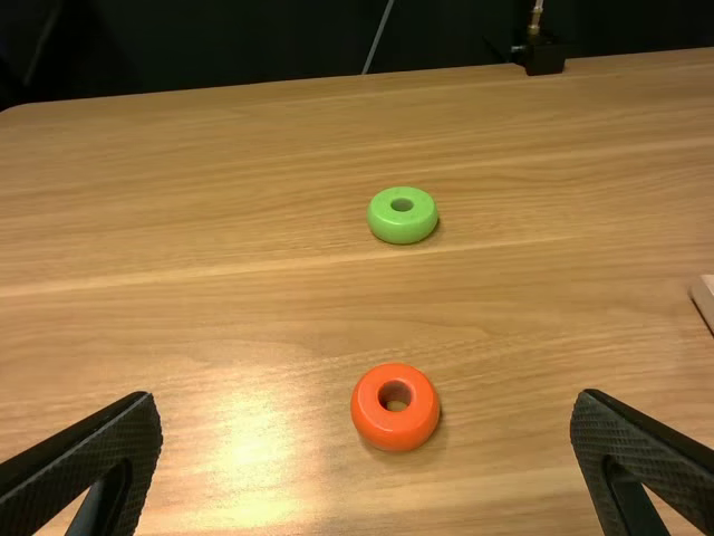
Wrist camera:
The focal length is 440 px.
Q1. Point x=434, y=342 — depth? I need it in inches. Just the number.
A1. 10.1

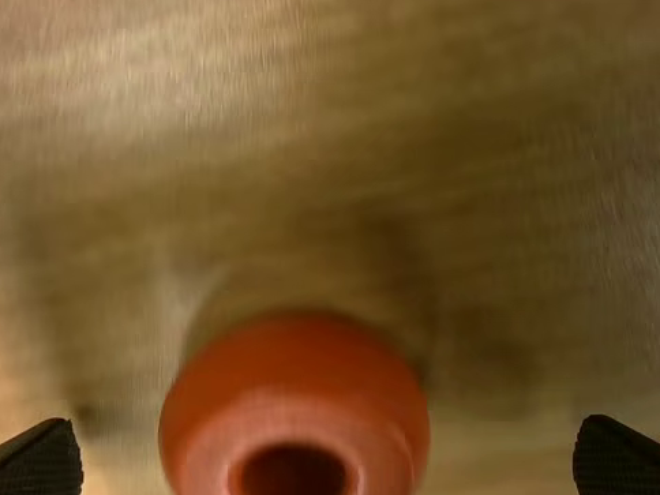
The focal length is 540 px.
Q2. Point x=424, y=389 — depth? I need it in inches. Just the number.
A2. 3.8

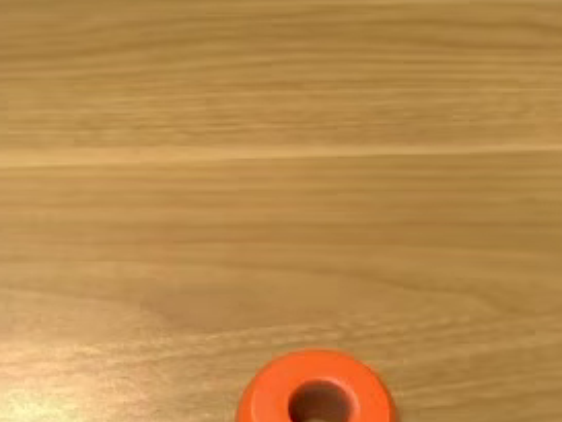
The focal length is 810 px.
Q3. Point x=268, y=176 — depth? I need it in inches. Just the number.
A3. 11.7

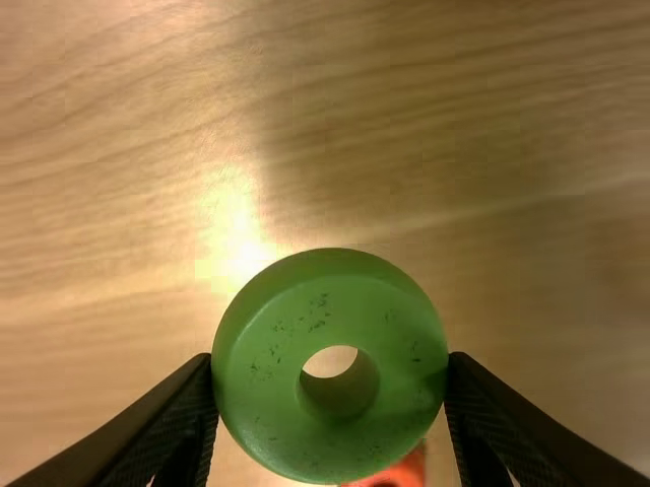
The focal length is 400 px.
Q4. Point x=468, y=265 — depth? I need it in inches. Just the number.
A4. 6.5

